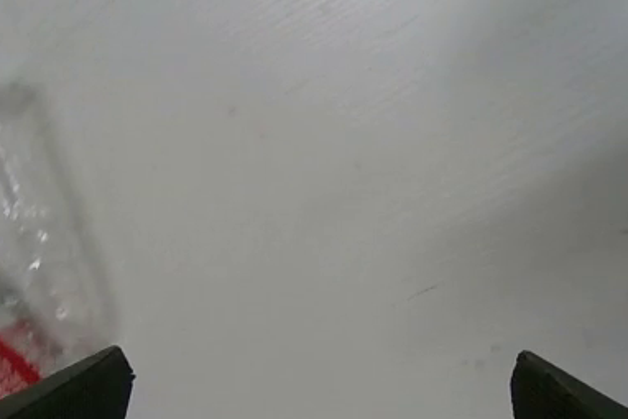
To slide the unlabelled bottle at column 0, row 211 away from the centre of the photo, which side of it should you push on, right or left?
right
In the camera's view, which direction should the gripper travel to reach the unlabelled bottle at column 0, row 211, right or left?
left
